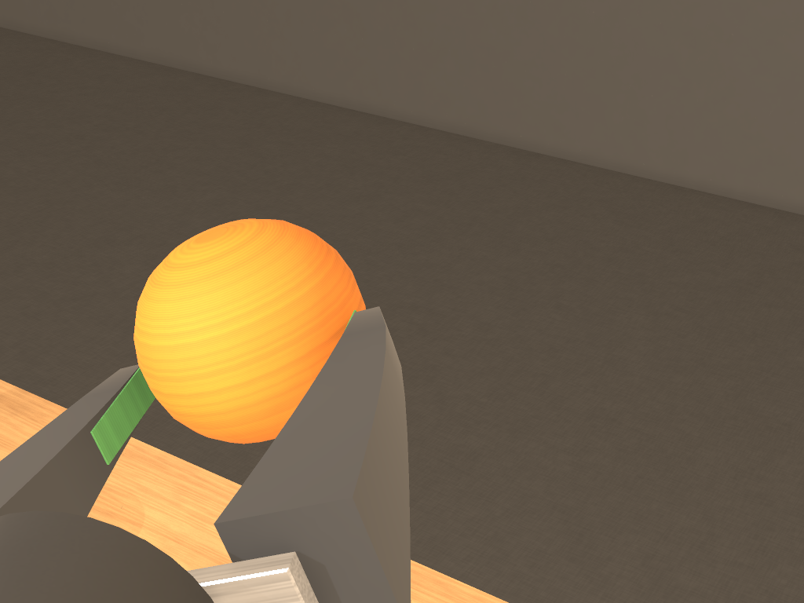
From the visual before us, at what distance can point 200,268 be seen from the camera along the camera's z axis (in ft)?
1.072

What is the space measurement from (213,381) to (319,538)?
104mm

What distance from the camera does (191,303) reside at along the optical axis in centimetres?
32.2

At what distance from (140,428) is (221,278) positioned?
2.142 metres

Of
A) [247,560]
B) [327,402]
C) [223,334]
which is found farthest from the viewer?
[223,334]

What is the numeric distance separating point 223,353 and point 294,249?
1.47 inches

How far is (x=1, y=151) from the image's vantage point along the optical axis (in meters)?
3.898

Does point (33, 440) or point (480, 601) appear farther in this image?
point (480, 601)

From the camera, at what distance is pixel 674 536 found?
210.6cm

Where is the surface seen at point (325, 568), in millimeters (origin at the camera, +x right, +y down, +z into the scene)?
(-15, 53, 230)

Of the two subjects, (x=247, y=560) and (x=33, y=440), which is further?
(x=33, y=440)

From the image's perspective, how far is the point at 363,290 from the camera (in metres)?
3.001

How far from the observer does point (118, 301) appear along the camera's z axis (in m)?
2.909

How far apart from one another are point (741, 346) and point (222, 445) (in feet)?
4.135

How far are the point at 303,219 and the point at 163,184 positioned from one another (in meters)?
0.529

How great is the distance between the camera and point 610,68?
3738 millimetres

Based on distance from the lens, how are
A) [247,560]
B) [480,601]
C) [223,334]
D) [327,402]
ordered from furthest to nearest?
[480,601], [223,334], [327,402], [247,560]

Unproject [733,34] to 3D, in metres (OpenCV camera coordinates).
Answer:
(0.991, -0.798, 3.467)

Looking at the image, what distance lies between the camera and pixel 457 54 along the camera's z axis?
405.6 centimetres

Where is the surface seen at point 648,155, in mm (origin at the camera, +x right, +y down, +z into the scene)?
(799, -475, 3769)

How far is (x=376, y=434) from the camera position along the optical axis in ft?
0.840

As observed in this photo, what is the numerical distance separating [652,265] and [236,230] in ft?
9.624
